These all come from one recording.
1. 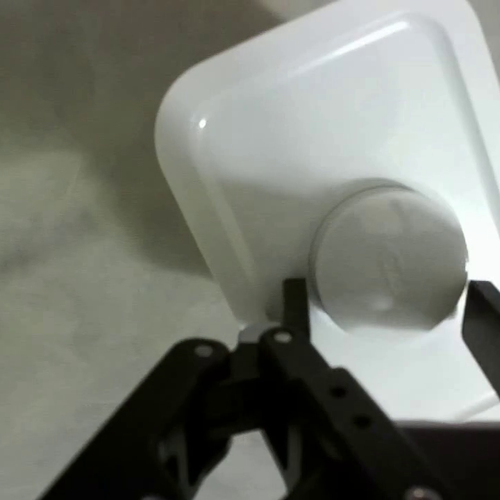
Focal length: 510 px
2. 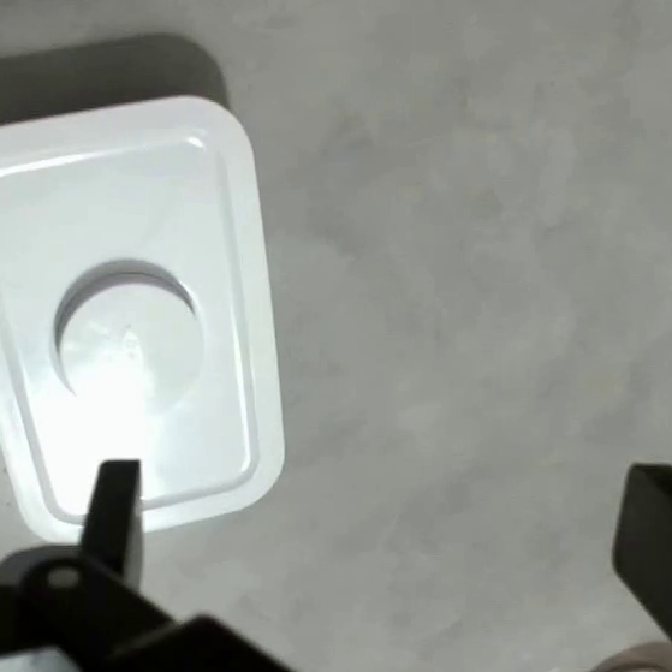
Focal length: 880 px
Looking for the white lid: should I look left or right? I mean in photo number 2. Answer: left
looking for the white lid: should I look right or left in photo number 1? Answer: right
